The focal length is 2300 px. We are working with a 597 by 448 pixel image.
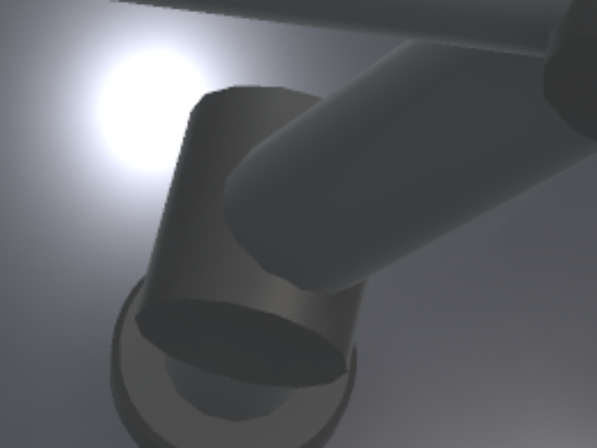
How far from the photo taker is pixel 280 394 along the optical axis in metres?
1.16

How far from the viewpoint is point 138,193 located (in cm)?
126.2

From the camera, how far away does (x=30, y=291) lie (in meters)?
1.23

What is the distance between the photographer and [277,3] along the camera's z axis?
74.4 centimetres

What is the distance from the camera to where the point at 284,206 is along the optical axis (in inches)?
37.60
